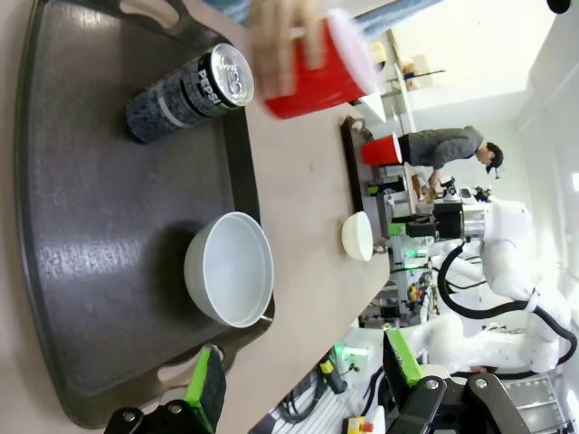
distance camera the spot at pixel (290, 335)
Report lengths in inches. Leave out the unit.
18.3

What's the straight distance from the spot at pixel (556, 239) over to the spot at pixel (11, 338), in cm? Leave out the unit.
399.2

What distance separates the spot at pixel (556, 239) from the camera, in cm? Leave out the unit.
263.9

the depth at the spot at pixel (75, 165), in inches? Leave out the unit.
8.7

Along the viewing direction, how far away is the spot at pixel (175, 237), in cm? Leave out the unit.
31.0

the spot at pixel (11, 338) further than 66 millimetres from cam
yes

